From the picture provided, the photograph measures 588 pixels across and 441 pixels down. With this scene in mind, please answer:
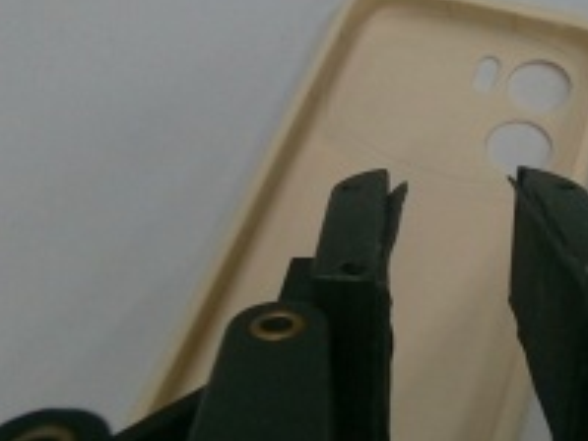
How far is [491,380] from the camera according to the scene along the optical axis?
0.146 metres

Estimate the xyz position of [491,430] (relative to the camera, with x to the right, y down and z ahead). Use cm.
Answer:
(4.5, 4.7, 14.2)

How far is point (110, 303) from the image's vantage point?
17.6 centimetres

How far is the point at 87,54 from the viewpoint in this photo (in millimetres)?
214

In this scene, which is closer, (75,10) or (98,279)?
(98,279)

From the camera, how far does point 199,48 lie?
8.11 inches

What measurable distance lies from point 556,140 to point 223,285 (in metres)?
0.097

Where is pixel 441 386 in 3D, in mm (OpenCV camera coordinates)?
(35, 39, 148)

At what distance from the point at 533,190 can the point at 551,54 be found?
0.101 meters

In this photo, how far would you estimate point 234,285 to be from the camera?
17.1cm

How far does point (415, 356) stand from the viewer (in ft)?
0.500

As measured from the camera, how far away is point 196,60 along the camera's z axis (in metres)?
0.204

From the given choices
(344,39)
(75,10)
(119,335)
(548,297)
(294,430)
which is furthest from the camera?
(75,10)

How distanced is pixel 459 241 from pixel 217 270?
0.062m

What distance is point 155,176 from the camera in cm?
18.9
